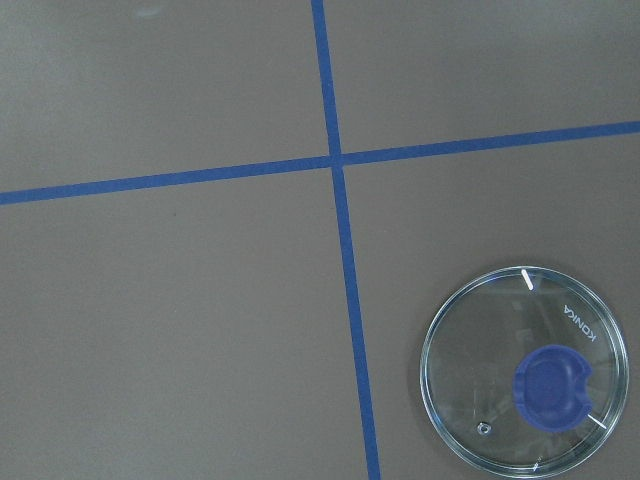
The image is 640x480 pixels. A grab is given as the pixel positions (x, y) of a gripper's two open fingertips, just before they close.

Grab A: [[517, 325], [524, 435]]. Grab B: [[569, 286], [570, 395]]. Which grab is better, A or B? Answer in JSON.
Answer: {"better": "A", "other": "finger_hits_object"}

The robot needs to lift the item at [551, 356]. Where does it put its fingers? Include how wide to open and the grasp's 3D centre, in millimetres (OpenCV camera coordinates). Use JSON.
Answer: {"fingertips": [[509, 424], [559, 330]], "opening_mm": 85, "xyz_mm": [171, 108, 370]}

